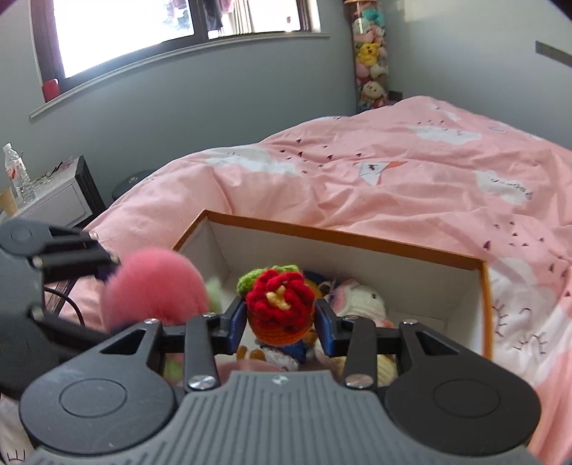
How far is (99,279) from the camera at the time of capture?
0.519 ft

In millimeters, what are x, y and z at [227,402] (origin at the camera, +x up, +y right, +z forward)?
(-34, -12, 49)

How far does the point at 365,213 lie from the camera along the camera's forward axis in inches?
15.64

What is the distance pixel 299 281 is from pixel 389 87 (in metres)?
2.315

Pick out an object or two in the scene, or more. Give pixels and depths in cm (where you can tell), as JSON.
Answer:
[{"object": "white nightstand", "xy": [53, 200], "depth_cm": 63.3}, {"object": "pink cloud-print cover", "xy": [393, 172], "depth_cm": 50.0}, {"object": "water bottle", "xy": [15, 172]}, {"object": "box", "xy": [358, 238], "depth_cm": 23.7}]

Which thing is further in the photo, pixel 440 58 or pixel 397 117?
pixel 440 58

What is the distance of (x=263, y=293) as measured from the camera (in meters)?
0.125

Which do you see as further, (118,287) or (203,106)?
(203,106)

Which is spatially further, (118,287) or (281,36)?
(281,36)

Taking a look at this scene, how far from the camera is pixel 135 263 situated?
0.529 ft

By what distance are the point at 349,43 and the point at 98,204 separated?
2.058 meters

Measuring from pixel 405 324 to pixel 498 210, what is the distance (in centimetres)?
48.0

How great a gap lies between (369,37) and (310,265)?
206.6cm

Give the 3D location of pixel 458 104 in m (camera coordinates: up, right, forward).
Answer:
(0.991, 1.288, 1.459)

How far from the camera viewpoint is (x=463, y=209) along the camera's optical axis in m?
0.387

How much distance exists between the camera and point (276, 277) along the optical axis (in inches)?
5.07

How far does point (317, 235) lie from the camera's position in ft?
0.834

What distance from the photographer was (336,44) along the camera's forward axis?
1601 millimetres
